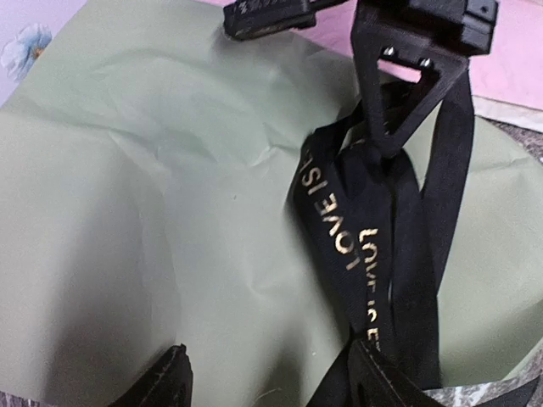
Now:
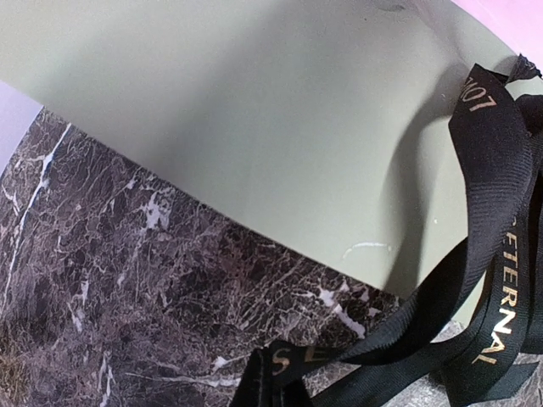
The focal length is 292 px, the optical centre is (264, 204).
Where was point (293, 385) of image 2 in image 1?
on the gripper
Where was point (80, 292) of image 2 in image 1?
out of view
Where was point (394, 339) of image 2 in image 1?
on the gripper
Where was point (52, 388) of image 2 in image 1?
out of view
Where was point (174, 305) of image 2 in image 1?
out of view
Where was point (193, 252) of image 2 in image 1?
hidden
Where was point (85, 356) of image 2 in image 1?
out of view
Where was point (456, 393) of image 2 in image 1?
on the gripper
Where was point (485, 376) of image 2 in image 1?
on the gripper
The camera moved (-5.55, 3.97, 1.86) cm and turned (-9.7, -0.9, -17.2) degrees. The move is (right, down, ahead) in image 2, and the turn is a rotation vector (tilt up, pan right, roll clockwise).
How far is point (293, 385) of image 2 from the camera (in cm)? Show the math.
In image 1: it moves with the camera, so can't triangulate
Depth ~ 6.7 cm
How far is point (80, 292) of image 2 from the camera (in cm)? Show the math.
In image 1: out of view, so can't triangulate
Depth ~ 19.6 cm
